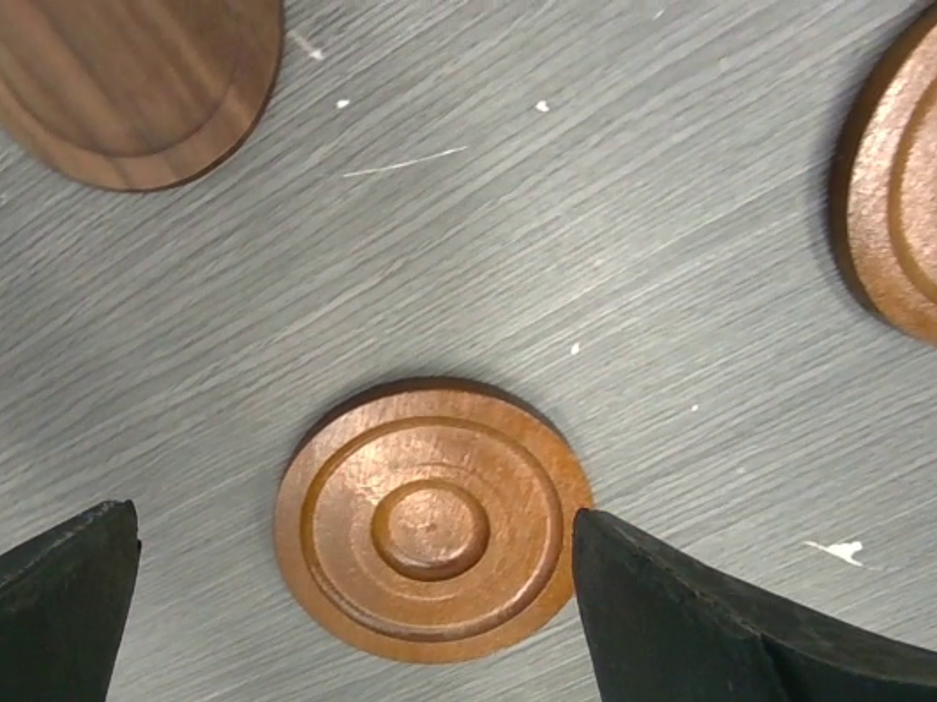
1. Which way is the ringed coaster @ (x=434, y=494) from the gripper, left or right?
Right!
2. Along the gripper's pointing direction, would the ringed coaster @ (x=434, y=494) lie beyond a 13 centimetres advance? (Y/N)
N.
